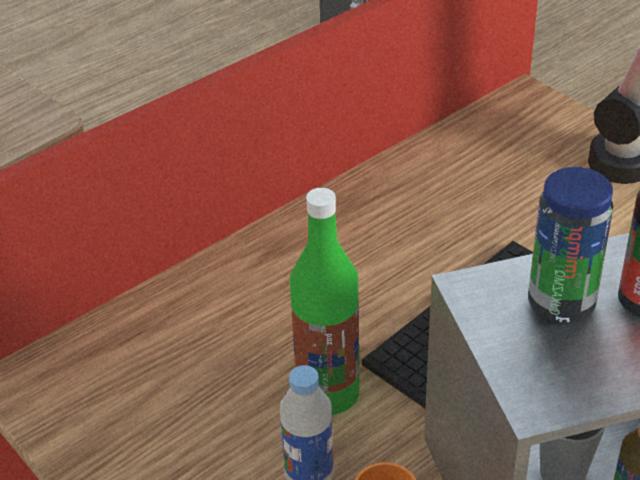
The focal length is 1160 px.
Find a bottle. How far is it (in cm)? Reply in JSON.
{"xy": [326, 306], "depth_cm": 124.9}
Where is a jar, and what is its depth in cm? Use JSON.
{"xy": [570, 243], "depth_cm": 104.0}
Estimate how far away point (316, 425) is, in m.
1.214
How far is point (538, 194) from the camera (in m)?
1.666
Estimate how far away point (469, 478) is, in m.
1.184
